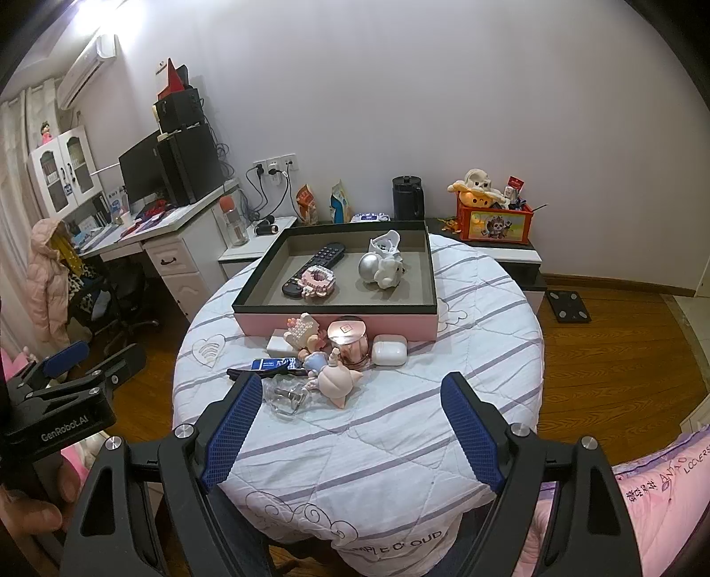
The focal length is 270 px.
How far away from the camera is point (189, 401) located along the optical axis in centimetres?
31.5

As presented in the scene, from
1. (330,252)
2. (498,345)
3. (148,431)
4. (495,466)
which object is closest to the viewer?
(495,466)

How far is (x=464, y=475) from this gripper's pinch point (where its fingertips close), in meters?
0.18

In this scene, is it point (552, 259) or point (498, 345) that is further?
point (552, 259)

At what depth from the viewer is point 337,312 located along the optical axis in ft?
1.10

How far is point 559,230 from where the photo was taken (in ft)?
3.71

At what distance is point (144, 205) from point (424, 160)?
182.6 centimetres

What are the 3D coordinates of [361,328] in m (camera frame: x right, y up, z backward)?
(0.013, -0.027, -0.316)

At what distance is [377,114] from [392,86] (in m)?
0.15

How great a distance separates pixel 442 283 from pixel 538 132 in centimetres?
113.7

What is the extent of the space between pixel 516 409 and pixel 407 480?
0.463ft

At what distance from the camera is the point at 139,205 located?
1448 mm

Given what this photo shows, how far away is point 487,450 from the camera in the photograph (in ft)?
0.22

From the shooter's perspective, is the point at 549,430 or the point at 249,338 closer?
the point at 249,338

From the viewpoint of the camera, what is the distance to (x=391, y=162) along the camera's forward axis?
1145 mm

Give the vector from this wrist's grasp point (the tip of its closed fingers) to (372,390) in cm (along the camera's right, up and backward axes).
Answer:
(2.4, -6.1, -17.1)

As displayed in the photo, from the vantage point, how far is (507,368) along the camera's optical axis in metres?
0.28

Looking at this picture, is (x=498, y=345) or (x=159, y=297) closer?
(x=498, y=345)

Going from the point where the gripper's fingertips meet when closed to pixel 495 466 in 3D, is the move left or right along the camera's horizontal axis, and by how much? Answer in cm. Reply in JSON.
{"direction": "right", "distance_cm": 4.1}

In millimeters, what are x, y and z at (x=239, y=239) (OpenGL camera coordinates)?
(-549, 324, -1256)

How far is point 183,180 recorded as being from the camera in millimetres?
1003

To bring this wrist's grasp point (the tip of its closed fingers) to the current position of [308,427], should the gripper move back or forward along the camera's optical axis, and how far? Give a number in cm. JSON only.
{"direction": "forward", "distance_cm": 14.6}

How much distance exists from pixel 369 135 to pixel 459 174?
1.497 ft

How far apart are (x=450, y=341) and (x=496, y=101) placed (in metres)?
1.18

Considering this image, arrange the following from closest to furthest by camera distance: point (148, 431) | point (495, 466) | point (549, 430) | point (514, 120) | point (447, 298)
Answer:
point (495, 466)
point (447, 298)
point (549, 430)
point (514, 120)
point (148, 431)

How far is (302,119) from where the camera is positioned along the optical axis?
3.484 ft

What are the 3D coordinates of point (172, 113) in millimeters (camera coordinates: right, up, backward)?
(-809, 871, -816)
